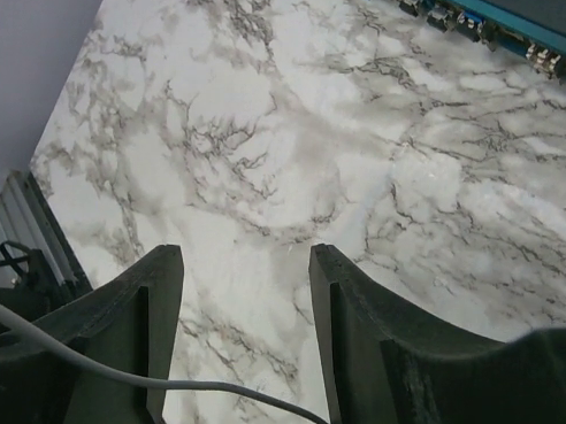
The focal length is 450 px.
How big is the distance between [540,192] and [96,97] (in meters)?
0.495

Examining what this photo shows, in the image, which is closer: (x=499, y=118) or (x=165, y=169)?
(x=499, y=118)

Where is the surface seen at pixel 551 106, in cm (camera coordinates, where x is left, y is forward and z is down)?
(-13.0, 22.1, -5.1)

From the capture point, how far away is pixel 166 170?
1.359ft

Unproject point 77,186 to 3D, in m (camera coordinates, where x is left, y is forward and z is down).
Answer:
(0.244, 0.524, -0.030)

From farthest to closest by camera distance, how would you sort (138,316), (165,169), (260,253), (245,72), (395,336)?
(165,169) → (245,72) → (260,253) → (138,316) → (395,336)

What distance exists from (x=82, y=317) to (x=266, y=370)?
231 millimetres

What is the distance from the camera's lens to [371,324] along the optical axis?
82 millimetres

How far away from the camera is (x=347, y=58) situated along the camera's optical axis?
0.306 m

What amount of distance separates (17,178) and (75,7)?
0.877 feet

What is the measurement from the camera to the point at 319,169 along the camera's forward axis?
0.303 meters

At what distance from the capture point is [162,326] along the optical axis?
0.387 feet

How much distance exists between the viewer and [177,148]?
0.410 metres

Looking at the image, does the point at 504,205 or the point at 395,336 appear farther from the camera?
the point at 504,205

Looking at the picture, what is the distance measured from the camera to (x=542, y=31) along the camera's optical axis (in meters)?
0.189

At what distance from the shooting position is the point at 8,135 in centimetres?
64.0

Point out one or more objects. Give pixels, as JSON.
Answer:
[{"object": "wire", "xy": [204, 387]}]

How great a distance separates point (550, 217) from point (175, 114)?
12.76 inches
